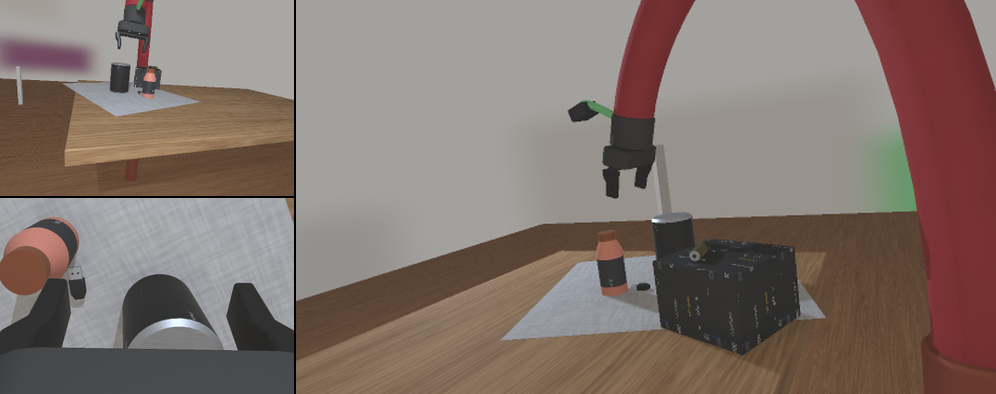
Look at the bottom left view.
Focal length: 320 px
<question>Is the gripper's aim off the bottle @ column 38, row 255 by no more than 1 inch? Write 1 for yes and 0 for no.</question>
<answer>0</answer>
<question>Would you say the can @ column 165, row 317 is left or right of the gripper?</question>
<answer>right</answer>
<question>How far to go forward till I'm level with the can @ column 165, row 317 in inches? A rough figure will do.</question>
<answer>2</answer>
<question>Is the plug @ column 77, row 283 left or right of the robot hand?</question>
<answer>left</answer>
